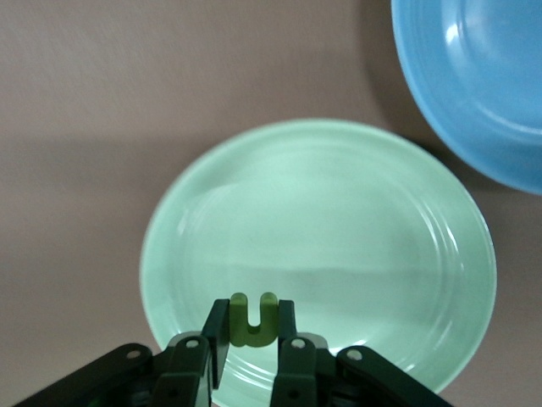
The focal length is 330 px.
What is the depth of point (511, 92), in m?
0.16
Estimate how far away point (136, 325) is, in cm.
23.1
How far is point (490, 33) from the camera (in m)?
0.16
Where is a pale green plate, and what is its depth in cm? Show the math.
Position in the image: (332, 215)
Endpoints: (152, 218), (494, 272)
Size in pixels = sqrt((494 - 152)^2 + (272 - 218)^2) = 346 px
Actual size ≈ 18.3 cm
Depth = focal length * actual size / size in pixels = 330 * 18.3 / 346 = 17.5 cm
